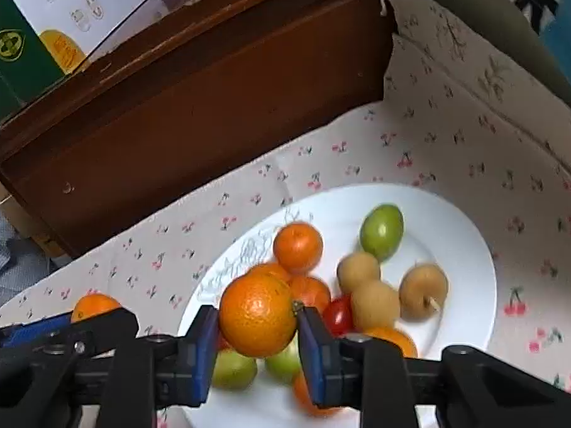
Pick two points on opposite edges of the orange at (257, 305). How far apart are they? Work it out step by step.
Physical span ≈ 2.7 cm
Edge pixels: (257, 274), (257, 357)
Span in the image = 357 − 274 = 83 px
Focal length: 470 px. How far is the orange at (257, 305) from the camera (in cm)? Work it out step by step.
Distance from the camera = focal length × physical span / span in the image = 470 × 2.7 / 83 = 15.3 cm
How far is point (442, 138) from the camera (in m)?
0.34
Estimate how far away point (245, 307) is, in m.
0.14
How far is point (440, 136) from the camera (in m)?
0.34
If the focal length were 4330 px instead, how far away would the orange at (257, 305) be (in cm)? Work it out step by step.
Distance from the camera = focal length × physical span / span in the image = 4330 × 2.7 / 83 = 140.9 cm
